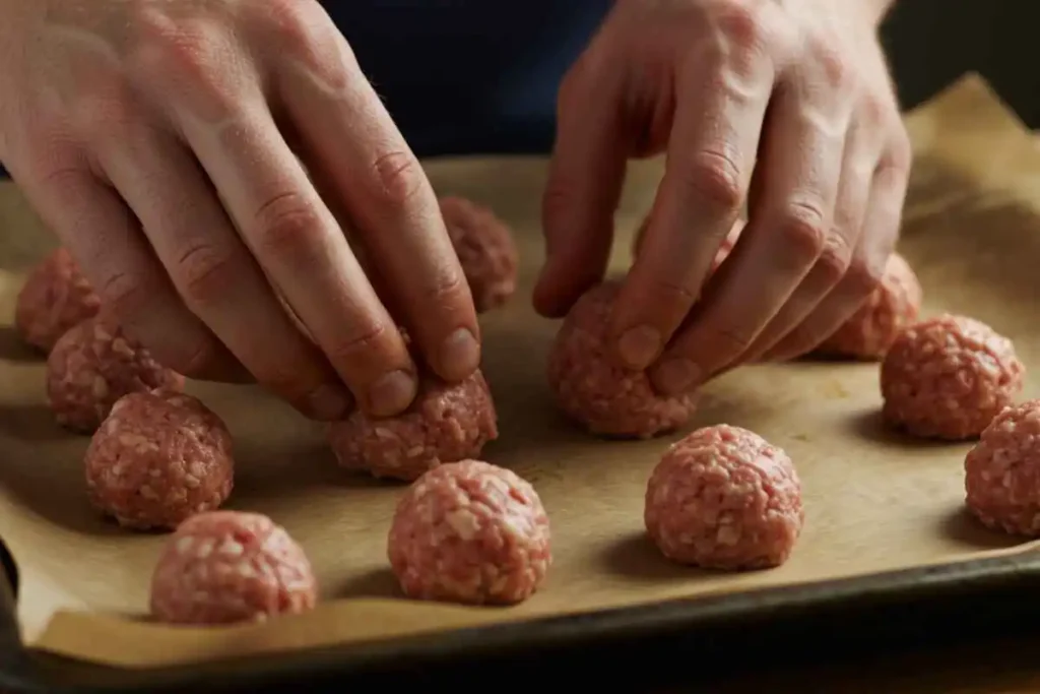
The surface at column 238, row 234 is at a depth of 51.4 centimetres.
Between the surface at column 238, row 234 and the raw meatball at column 420, row 431, the distance is 7.3 centimetres.
Between the surface at column 769, row 560 and the surface at column 522, row 337, the one closer to the camera is the surface at column 769, row 560.
From where the picture was taken, the raw meatball at column 420, row 431 is about 54.8 centimetres away.
